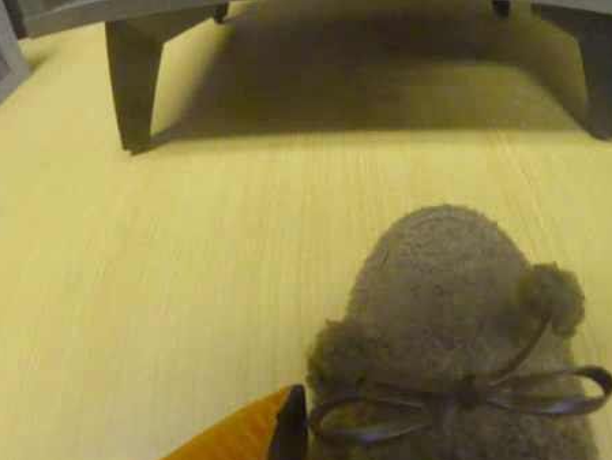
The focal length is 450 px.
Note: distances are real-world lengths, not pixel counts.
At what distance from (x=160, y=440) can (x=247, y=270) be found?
0.314ft

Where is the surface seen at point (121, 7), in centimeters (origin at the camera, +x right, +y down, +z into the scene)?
(-9.4, -12.0, 17.7)

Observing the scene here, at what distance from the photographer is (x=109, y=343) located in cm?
18.5

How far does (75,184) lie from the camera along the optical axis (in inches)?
10.39

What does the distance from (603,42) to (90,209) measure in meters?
0.322

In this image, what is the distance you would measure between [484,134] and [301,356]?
18.9 centimetres

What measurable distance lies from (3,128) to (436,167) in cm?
38.6

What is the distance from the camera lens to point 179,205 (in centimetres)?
24.0

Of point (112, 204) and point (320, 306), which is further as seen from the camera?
point (112, 204)

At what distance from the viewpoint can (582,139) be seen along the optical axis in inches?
9.66

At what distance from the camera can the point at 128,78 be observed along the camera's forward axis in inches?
9.54

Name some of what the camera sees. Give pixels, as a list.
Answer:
- fuzzy shoe (449,356)

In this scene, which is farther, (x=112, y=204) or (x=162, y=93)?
(x=162, y=93)

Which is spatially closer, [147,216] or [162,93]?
[147,216]

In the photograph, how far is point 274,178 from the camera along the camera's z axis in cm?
24.7

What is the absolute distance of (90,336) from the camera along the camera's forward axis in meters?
0.189

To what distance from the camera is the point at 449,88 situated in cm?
29.6

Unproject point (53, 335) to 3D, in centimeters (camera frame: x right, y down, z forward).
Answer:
(-12.6, 5.8, 19.0)
